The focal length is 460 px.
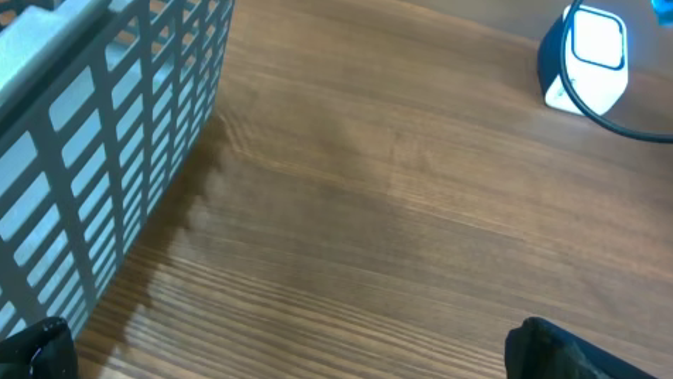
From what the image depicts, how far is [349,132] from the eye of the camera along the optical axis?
0.52 metres

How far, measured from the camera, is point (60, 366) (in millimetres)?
87

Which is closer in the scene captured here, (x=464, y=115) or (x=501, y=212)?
(x=501, y=212)

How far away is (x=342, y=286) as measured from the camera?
40.6 cm

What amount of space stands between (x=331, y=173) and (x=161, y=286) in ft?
0.66

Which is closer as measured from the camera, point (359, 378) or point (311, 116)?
point (359, 378)

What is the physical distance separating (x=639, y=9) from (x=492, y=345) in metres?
0.55

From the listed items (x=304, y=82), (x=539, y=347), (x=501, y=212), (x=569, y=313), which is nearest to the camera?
(x=539, y=347)

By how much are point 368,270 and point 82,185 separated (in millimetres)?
269

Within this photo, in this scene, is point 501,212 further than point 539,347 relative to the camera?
Yes

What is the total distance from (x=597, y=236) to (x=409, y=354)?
0.27 m

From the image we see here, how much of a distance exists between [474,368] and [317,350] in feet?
0.44

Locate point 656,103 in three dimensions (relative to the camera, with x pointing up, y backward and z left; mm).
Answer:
(124, -694, -460)

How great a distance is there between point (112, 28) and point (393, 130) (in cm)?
39.9

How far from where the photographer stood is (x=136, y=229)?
351mm

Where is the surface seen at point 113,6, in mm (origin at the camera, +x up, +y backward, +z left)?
(67, -159, 81)

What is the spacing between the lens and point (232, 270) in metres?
0.39

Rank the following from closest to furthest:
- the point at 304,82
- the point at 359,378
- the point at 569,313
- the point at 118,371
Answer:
the point at 118,371 < the point at 359,378 < the point at 569,313 < the point at 304,82

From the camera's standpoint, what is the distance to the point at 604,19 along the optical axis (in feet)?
2.04

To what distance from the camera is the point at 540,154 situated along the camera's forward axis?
1.870ft

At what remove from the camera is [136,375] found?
12.74 inches

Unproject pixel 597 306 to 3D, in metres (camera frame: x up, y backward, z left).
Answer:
(-0.112, -0.461, -0.249)

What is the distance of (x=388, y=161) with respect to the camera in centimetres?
50.3
